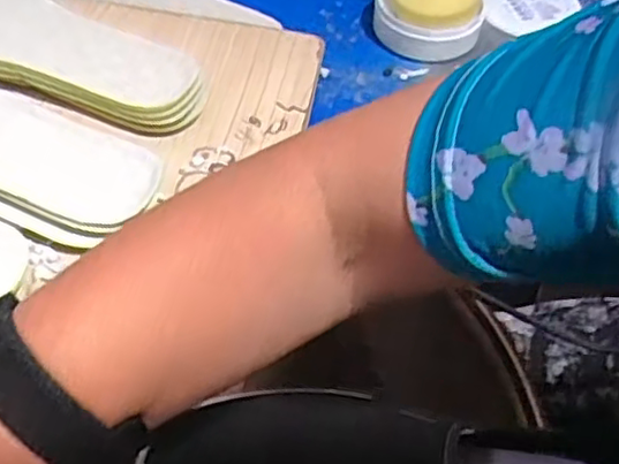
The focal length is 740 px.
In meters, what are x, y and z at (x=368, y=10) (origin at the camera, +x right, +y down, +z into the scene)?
(0.060, -0.227, 0.751)

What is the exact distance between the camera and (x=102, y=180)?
507 mm

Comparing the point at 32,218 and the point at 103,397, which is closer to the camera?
the point at 103,397

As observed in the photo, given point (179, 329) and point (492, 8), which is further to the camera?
point (492, 8)

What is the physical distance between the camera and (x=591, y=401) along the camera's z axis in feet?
1.795

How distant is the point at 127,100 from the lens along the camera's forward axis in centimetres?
52.5

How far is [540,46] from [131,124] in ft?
1.179

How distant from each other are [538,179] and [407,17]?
1.672 ft

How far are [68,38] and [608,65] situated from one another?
0.446m

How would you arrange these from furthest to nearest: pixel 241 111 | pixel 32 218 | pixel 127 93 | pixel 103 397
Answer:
pixel 241 111 → pixel 127 93 → pixel 32 218 → pixel 103 397

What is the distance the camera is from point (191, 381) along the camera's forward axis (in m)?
0.265

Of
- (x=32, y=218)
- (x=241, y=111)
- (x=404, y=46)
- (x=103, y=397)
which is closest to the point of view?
(x=103, y=397)

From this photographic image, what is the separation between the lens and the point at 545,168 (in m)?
0.223

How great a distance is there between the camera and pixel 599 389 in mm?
542

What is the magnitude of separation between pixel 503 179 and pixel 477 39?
50.2 centimetres

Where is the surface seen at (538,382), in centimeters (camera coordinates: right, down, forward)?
(17.6, 11.6, 56.6)

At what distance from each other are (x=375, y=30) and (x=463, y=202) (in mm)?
518

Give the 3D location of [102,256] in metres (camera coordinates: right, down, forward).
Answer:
(-0.075, 0.009, 0.268)

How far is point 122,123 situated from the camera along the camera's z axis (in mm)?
535

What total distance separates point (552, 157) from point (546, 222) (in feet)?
0.072

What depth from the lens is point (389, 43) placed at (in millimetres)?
711

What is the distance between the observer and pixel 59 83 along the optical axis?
1.755 ft
